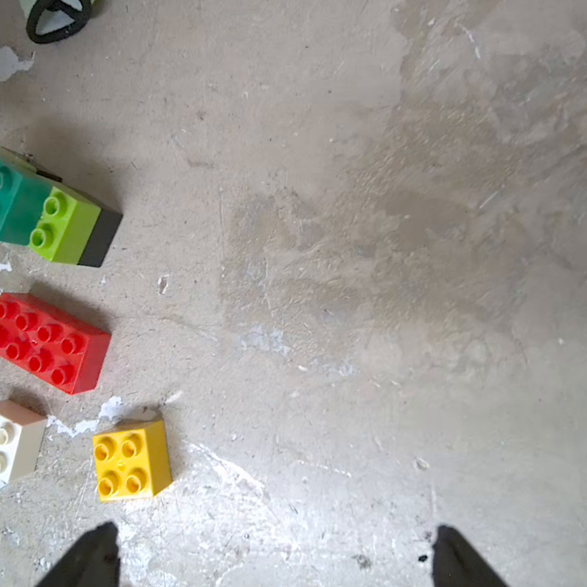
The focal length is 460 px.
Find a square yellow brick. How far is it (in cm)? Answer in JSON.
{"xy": [129, 449], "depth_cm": 23.4}
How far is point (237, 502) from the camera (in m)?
0.24
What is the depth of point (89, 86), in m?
0.27
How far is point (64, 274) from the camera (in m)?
0.27
